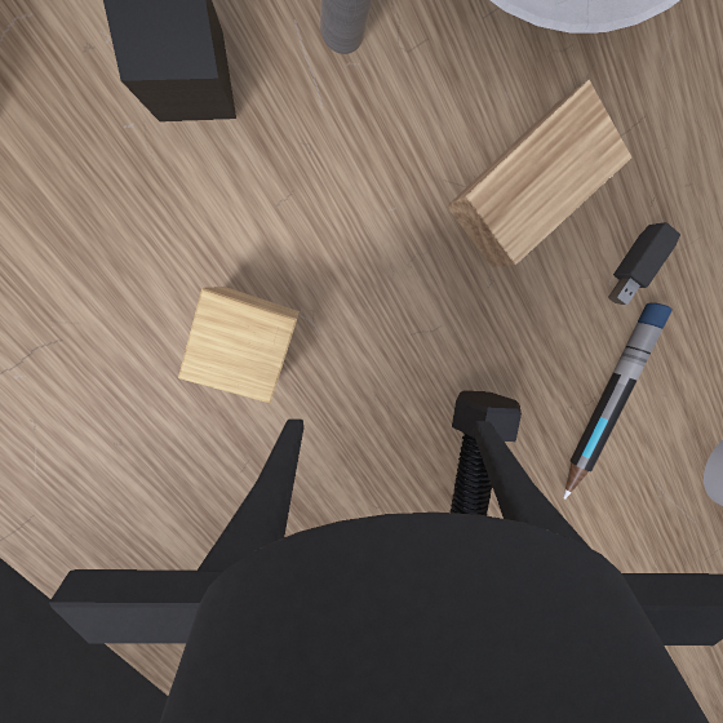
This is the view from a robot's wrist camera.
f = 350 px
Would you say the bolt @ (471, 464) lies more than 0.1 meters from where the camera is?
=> Yes
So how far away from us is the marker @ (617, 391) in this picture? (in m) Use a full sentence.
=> The marker @ (617, 391) is at a depth of 0.199 meters.
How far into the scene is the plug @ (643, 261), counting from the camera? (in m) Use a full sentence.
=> The camera depth at the plug @ (643, 261) is 0.182 meters.
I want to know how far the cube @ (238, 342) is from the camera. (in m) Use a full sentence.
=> The cube @ (238, 342) lies at roughly 0.137 meters from the camera.
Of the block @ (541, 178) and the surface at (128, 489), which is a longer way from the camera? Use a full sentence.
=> Seen from the camera, of the block @ (541, 178) and the surface at (128, 489) the further one is the surface at (128, 489).
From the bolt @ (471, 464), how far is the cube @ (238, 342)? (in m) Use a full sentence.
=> The Euclidean distance from the bolt @ (471, 464) to the cube @ (238, 342) measures 0.130 meters.
